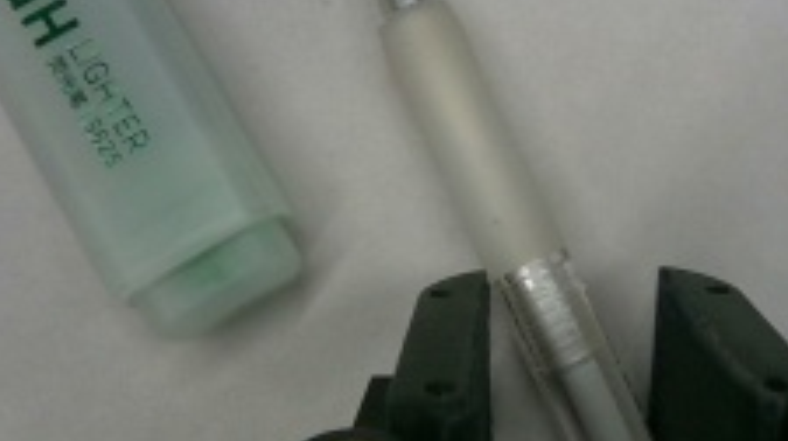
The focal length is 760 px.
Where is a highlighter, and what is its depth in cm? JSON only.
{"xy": [103, 85], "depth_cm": 9.7}
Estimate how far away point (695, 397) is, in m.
0.08
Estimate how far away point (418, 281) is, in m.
0.11
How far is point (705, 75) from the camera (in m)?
0.12
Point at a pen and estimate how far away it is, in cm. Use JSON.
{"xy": [565, 341], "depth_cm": 9.2}
